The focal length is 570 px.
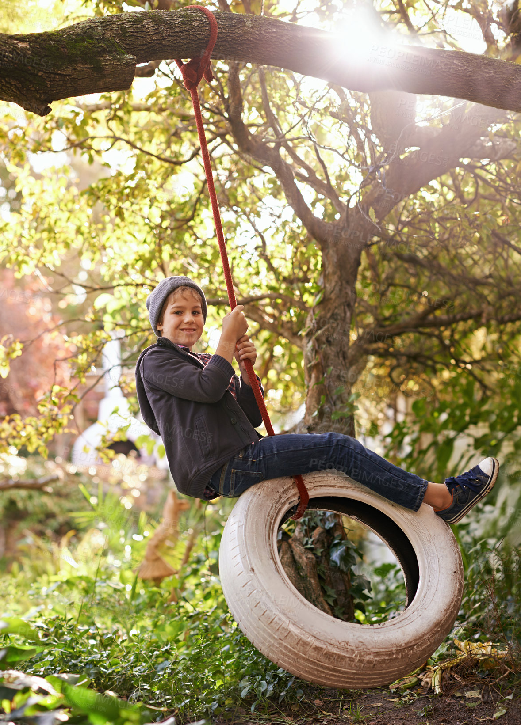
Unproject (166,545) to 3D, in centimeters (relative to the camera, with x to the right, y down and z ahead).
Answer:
(-95, 185, 577)

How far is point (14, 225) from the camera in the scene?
454cm

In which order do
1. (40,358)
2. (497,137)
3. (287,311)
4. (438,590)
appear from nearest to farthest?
(438,590), (497,137), (287,311), (40,358)

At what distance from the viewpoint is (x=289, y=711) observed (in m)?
2.58

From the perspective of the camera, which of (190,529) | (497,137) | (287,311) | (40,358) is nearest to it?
(497,137)

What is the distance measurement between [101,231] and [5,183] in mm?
10357

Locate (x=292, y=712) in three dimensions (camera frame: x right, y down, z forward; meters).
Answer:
(0.14, 1.57, 2.57)

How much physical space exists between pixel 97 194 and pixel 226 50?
205cm

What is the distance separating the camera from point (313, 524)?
3385mm

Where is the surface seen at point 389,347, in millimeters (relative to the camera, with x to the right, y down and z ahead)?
(1102, -129, 4894)

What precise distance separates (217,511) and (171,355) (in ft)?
13.1

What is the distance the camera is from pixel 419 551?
7.85 ft

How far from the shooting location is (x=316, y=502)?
256cm

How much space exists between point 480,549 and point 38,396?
144 inches

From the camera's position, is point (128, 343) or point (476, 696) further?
point (128, 343)

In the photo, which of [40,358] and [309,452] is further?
[40,358]

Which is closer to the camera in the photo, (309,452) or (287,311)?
(309,452)

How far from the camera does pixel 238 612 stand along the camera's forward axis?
2138 millimetres

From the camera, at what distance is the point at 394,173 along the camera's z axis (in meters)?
3.52

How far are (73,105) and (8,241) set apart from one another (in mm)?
1136

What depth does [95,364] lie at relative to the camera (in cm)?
443

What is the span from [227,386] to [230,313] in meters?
0.32

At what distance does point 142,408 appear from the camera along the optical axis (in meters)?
2.57
